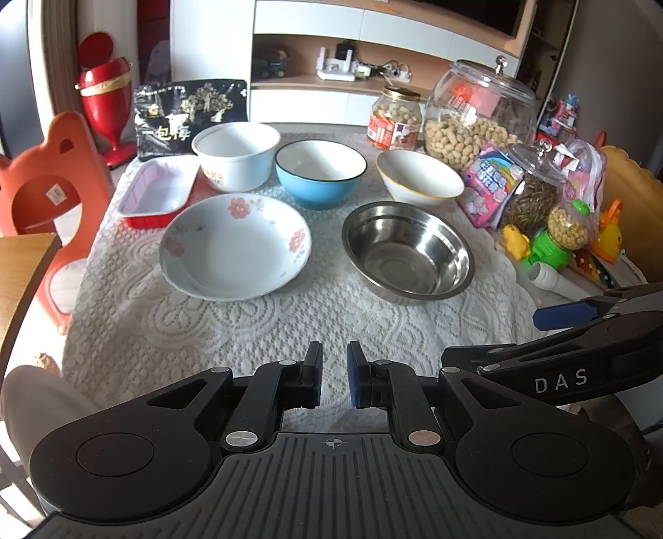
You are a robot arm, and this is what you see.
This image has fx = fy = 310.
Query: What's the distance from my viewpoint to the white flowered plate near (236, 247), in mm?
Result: 400 millimetres.
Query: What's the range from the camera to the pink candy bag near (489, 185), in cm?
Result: 50.0 centimetres.
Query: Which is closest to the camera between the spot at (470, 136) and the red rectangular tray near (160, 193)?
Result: The red rectangular tray near (160, 193).
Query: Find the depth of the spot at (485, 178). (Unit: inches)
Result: 20.1 inches.
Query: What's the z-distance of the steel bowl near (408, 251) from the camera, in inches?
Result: 17.3 inches.
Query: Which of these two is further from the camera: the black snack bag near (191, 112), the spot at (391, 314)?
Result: The black snack bag near (191, 112).
